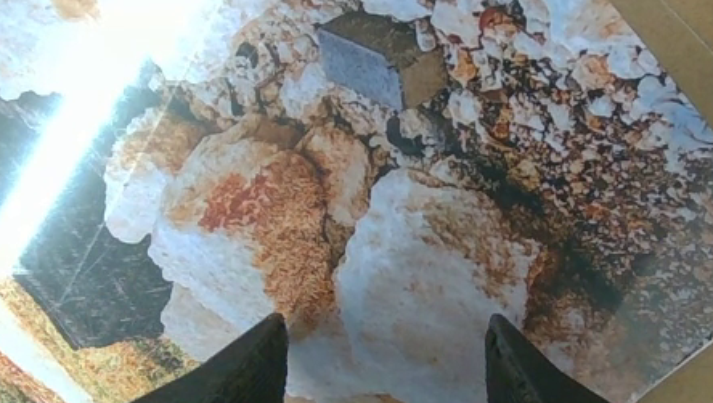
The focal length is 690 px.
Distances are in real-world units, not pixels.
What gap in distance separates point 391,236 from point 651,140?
0.06 meters

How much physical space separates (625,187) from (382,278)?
5.5cm

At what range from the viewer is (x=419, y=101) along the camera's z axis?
0.469ft

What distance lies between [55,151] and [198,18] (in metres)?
0.04

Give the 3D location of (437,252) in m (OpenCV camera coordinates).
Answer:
(0.018, 0.011, 0.148)

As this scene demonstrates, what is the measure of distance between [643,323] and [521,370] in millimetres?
54

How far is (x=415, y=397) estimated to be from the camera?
15.4 cm

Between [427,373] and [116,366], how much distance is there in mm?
71

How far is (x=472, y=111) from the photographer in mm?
142

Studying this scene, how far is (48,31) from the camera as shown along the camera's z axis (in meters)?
0.15

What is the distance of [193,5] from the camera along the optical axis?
14.4 centimetres

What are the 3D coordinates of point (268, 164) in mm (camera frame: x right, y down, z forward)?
(-18, -8, 148)

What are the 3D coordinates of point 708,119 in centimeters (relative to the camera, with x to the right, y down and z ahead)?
(7.3, -1.7, 13.7)

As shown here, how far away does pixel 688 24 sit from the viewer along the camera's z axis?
135 millimetres

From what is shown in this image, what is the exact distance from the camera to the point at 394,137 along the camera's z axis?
14.5 centimetres

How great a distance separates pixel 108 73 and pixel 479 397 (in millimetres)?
106

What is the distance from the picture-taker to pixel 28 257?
158 millimetres

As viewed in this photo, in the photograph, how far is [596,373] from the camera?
15.0 cm
